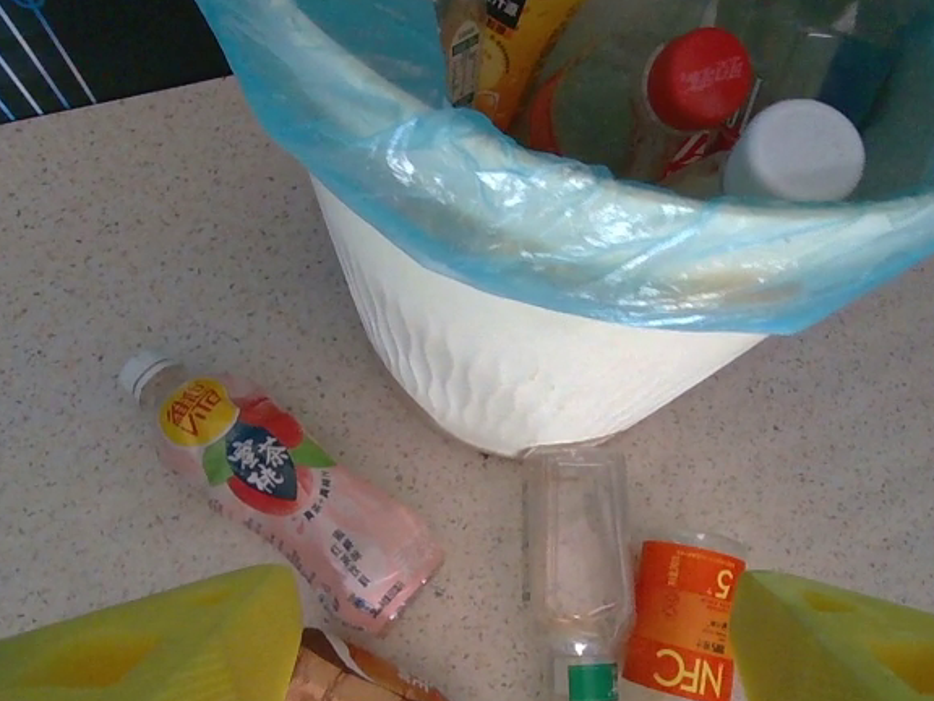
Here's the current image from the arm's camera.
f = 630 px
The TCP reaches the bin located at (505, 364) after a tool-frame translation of 4 millimetres to the left, 32 millimetres down and 144 millimetres forward.
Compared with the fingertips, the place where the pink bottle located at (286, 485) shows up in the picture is higher.
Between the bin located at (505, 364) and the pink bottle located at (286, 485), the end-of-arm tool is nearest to the bin.
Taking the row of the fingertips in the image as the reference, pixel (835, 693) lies below it.
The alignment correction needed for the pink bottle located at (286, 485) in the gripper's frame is 118 millimetres to the left and 129 millimetres down.
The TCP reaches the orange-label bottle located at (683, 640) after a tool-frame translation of 89 millimetres to the right, 199 millimetres down and 161 millimetres forward.
